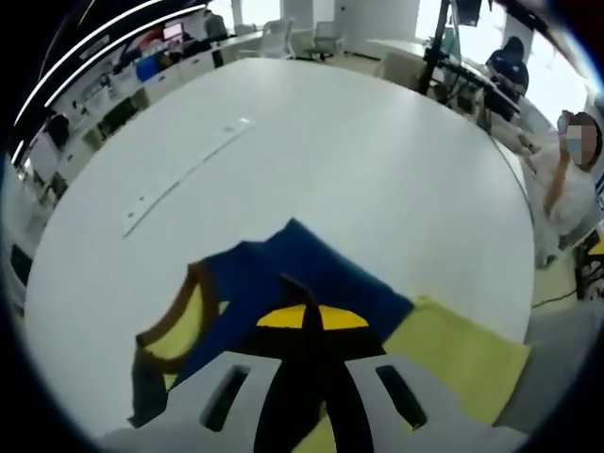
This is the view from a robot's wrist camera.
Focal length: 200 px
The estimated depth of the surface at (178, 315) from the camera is 15.7 centimeters.
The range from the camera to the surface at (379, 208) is 22.4 centimeters.
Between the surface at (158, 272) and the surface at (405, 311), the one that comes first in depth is the surface at (405, 311).
